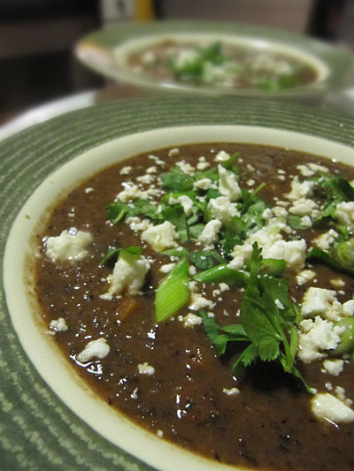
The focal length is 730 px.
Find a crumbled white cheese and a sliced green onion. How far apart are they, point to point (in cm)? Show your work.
Crumbled white cheese: at (126, 276), depth ≈ 28.7 cm
Sliced green onion: at (173, 292), depth ≈ 28.7 cm
Gap across the image ≈ 1.9 cm
Depth gap = 28.7 - 28.7 = 0.0 cm
Total distance = sqrt(gap across the image^2 + depth gap^2) = sqrt(1.9^2 + 0.0^2) = 1.9 cm
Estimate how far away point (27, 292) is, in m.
0.287
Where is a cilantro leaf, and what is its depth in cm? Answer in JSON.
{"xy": [177, 180], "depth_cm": 35.3}
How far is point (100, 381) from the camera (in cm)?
26.1
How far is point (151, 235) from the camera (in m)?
0.316
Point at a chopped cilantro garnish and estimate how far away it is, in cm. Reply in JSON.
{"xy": [263, 322], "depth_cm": 26.2}
